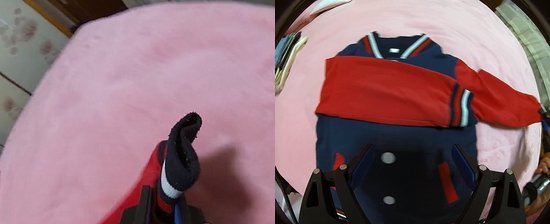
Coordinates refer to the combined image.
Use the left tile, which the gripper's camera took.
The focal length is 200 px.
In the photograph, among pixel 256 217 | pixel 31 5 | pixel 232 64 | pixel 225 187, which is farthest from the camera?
pixel 31 5

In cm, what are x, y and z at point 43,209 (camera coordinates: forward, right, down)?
(32.9, -19.6, 18.5)

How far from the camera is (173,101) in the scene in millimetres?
234

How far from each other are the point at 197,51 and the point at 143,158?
0.159 meters

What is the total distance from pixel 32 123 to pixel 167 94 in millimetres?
708

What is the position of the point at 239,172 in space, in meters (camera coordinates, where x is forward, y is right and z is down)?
(0.138, 0.082, 0.047)

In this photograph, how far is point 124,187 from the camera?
0.214m

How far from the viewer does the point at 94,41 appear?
699 mm

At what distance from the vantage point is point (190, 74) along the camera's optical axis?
0.240 meters

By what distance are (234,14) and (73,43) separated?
993 mm

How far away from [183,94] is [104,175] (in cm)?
14.5

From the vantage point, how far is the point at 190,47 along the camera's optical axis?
27.3 cm

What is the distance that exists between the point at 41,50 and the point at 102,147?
1890mm

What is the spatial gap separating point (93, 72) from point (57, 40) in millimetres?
1635

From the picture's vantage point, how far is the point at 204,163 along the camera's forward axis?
164 millimetres

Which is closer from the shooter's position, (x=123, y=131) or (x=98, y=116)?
(x=123, y=131)

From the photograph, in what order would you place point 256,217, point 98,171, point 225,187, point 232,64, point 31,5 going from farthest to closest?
point 31,5 → point 98,171 → point 232,64 → point 225,187 → point 256,217

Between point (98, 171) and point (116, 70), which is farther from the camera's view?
point (116, 70)

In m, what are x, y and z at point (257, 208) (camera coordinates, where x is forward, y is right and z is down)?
(0.112, 0.088, 0.069)

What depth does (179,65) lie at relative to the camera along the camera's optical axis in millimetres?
264

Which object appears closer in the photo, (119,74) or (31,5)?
(119,74)

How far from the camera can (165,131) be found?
217 mm

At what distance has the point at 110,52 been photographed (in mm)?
496
